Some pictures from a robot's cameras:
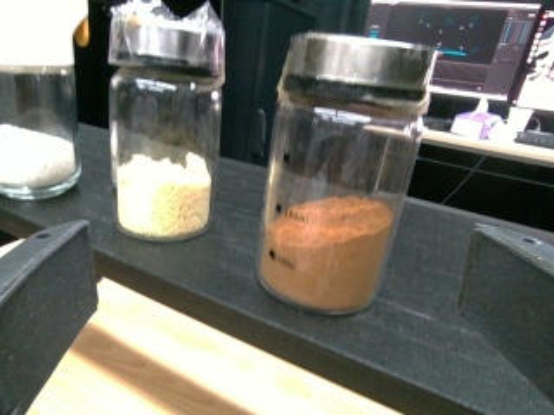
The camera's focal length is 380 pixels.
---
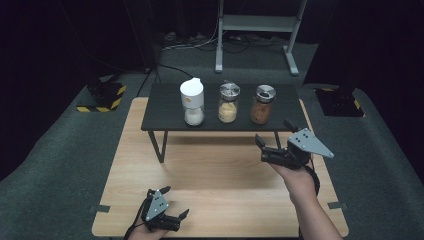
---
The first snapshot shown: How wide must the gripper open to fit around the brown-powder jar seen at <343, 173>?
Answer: 0.056 meters
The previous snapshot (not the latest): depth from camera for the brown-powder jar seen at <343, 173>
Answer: 0.136 meters
